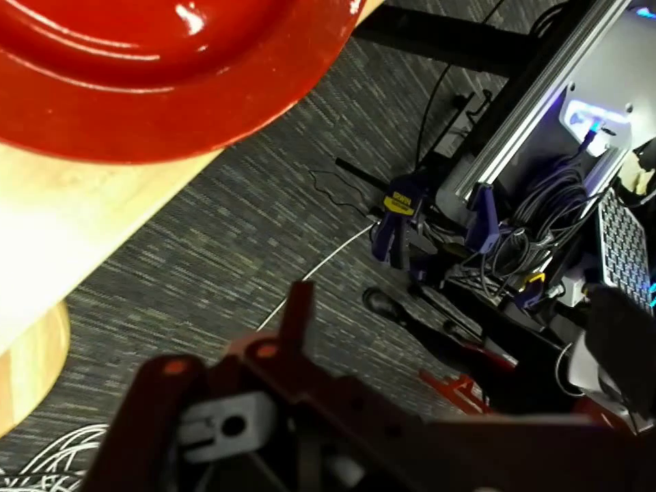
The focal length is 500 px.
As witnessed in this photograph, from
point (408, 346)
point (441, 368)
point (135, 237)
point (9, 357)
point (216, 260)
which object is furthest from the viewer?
point (441, 368)

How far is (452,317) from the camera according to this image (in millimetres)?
2202

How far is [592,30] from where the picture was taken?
0.594 meters

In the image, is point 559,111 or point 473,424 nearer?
point 473,424

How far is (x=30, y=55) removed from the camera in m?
0.222

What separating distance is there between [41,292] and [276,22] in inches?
7.63

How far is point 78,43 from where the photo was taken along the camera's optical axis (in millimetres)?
231

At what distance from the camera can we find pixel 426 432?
8.1cm

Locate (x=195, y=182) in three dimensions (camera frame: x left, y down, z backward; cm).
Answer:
(36.9, -17.9, -143.2)

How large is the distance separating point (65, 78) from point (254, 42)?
0.095 metres

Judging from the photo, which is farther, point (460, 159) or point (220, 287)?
point (220, 287)

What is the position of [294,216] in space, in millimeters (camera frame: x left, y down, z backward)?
(112, -100, -1699)

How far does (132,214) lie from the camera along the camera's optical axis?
0.292 m

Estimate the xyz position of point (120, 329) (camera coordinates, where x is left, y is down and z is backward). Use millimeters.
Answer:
(607, 247, -1524)

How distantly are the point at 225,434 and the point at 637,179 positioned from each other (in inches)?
41.71

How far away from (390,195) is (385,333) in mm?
1745

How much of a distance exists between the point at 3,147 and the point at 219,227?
1316 millimetres

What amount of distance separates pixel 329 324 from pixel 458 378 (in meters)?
1.224

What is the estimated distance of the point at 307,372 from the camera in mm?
105

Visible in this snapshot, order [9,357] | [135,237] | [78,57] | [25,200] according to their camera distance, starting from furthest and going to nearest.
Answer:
[135,237], [9,357], [25,200], [78,57]

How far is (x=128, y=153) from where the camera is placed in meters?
0.247

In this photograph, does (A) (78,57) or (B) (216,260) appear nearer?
(A) (78,57)

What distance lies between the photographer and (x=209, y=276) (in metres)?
1.616
